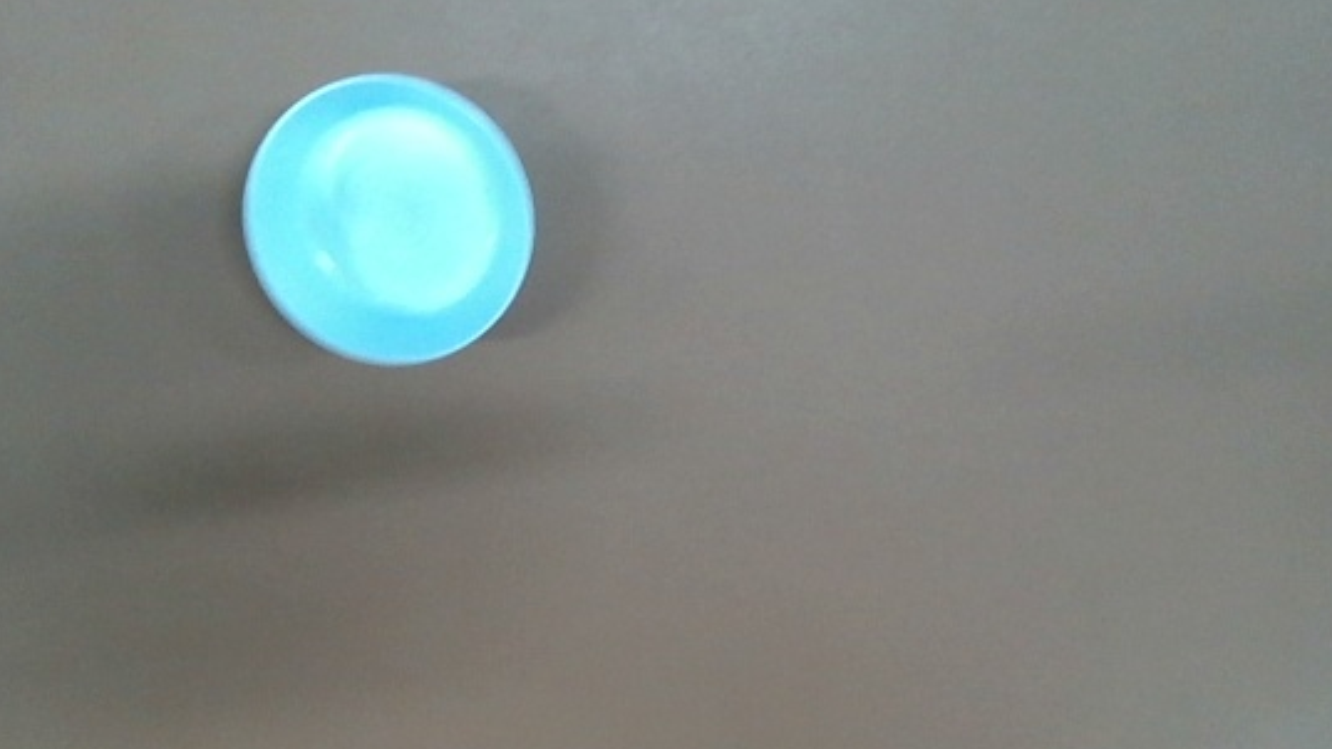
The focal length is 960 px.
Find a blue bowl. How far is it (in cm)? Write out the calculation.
Location: (388, 204)
Edge pixels: (244, 219), (532, 219)
Apparent size = 532 - 244 = 288 px
True size: about 12.4 cm
Depth = focal length * true size / apparent size = 960 * 12.4 / 288 = 41.3 cm
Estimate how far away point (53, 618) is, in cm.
51.1
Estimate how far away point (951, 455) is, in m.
0.519
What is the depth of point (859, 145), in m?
0.451
